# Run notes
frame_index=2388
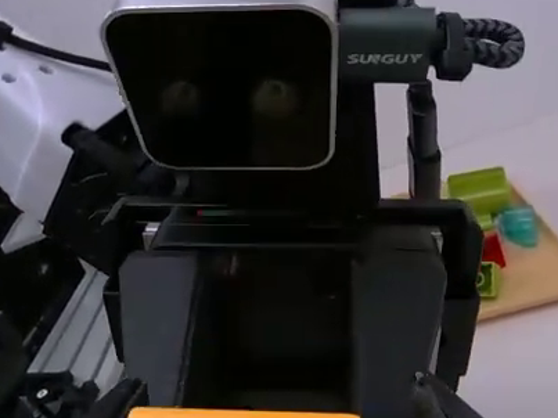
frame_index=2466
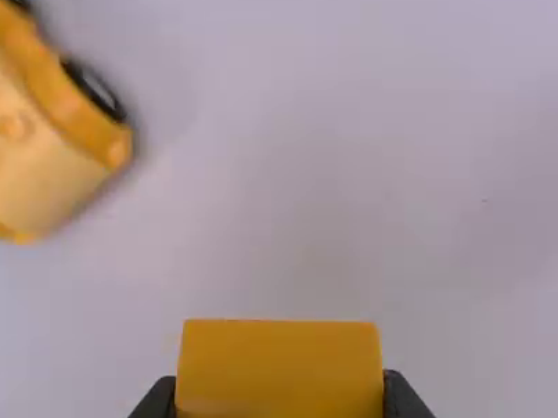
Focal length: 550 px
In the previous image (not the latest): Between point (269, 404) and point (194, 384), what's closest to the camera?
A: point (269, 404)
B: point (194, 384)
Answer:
B
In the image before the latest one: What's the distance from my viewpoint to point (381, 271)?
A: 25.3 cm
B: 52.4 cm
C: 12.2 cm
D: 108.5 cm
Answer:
C
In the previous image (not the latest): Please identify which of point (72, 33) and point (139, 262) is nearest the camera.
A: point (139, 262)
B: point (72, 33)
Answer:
A
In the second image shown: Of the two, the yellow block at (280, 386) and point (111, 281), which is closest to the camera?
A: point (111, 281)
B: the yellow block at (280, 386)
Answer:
B
